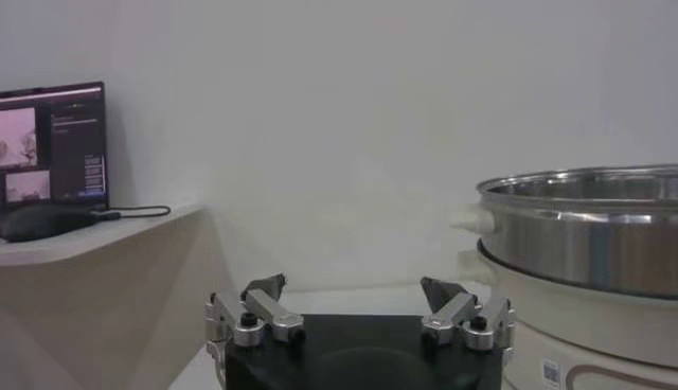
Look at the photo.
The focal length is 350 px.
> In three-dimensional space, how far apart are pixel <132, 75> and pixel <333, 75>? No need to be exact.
41 cm
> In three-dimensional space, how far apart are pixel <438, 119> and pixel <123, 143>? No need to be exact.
64 cm
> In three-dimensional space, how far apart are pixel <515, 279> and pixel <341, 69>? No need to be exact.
49 cm
